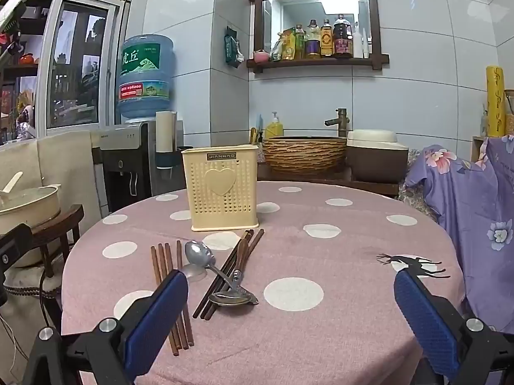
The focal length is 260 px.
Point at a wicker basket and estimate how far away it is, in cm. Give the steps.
Location: (290, 155)
Opposite edges: (304, 137), (304, 173)
Size in pixels = 173 - 137 = 36 px
Actual size ~ 14.3 cm
Depth = focal length * actual size / size in pixels = 260 * 14.3 / 36 = 103.3 cm
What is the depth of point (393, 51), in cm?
112.2
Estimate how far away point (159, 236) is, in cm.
44.3
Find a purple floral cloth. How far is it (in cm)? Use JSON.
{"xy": [499, 209], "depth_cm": 75.2}
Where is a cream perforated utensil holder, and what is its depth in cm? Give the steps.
Location: (221, 176)
Opposite edges: (187, 190), (256, 185)
Size in pixels = sqrt((256 - 187)**2 + (190 - 185)**2) = 69 px
Actual size ~ 13.0 cm
Depth = focal length * actual size / size in pixels = 260 * 13.0 / 69 = 49.0 cm
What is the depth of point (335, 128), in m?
1.319
